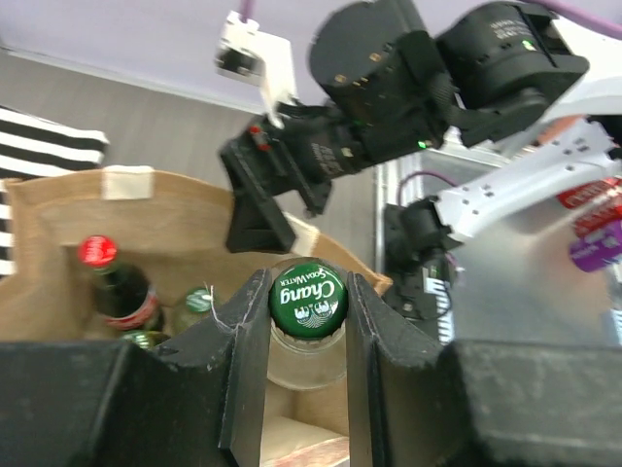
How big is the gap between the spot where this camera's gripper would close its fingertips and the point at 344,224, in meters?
0.50

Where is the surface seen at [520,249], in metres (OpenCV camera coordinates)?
(0.397, 0.027, 0.717)

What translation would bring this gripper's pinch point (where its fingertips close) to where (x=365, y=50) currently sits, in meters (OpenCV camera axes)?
(0.033, -0.120, 0.061)

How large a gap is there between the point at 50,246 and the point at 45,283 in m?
0.04

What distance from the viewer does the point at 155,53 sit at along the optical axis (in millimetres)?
668

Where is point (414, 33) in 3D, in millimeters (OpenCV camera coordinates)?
(55, -107, 200)

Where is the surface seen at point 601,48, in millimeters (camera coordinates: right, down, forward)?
(202, -130, 263)

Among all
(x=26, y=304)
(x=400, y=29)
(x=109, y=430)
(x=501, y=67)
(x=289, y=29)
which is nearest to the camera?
(x=109, y=430)

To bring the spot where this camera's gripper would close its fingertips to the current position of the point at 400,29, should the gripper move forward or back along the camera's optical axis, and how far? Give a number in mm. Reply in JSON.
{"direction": "forward", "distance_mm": 52}

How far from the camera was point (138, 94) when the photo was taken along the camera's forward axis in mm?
663

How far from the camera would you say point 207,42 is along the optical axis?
2.109 ft

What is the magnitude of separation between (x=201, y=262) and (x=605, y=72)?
40.5 cm

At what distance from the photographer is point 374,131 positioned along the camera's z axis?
0.891 ft

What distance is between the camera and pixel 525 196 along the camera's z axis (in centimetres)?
44.3

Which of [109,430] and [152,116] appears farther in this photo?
[152,116]

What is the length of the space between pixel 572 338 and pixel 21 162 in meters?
0.93

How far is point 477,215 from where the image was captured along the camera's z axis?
18.58 inches

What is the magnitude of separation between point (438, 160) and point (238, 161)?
1.939 feet

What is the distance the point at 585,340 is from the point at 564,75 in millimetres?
604

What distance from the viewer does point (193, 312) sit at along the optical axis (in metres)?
0.37

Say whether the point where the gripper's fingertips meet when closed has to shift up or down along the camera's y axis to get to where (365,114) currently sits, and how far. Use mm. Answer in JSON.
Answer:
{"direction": "up", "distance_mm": 93}

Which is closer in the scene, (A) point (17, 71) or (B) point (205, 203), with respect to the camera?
(B) point (205, 203)

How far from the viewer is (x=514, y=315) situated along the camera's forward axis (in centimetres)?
64.7

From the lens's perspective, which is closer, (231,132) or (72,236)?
(72,236)

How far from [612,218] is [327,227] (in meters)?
0.53

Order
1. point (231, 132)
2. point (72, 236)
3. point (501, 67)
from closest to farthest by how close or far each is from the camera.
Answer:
point (501, 67)
point (72, 236)
point (231, 132)

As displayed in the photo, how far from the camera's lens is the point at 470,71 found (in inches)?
9.81
